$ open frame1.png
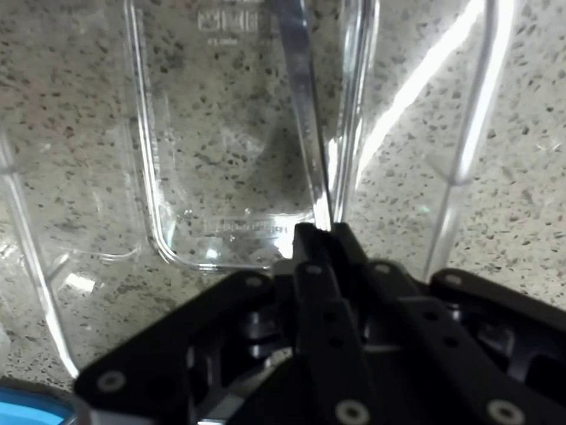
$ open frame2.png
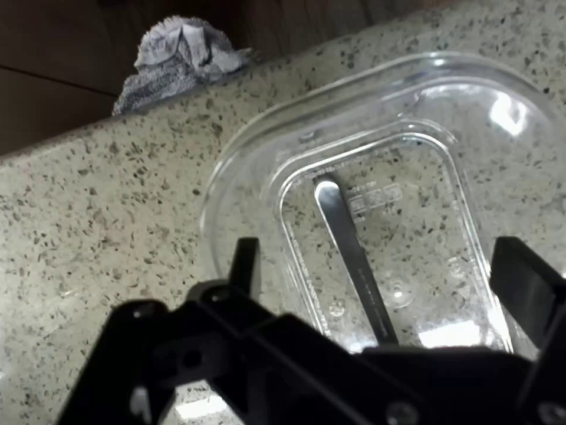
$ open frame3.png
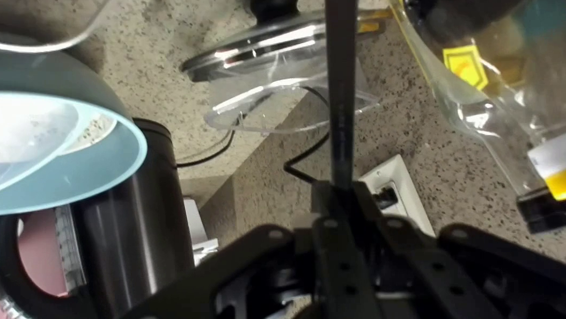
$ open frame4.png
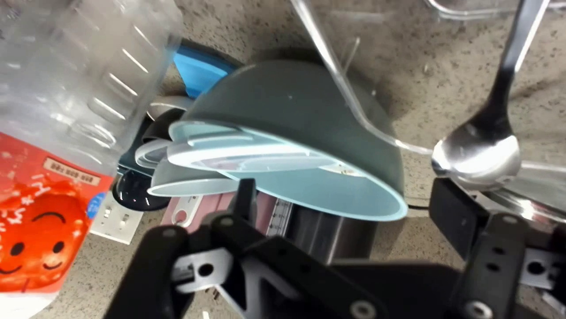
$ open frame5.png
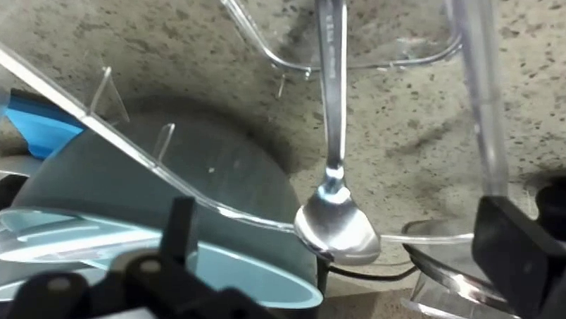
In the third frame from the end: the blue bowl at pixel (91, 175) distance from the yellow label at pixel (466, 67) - 14.1in
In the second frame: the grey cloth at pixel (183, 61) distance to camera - 12.2in
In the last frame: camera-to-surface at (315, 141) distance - 13.5in
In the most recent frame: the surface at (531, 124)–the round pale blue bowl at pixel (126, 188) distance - 8.3in
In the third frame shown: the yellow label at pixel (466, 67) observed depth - 7.8in
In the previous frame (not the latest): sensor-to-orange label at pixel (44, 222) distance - 7.9in
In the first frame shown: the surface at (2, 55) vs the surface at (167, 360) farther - The surface at (2, 55)
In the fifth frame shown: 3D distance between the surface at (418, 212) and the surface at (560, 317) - 13.3in
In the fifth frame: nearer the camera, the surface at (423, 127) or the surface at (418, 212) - The surface at (423, 127)
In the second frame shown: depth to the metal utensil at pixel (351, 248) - 8.9in
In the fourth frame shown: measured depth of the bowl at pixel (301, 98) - 8.8in
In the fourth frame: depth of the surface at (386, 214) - 12.0in
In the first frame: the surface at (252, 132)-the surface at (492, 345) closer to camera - The surface at (492, 345)
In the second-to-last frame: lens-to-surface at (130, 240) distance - 33.8in
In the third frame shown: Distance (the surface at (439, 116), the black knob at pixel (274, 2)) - 7.5in
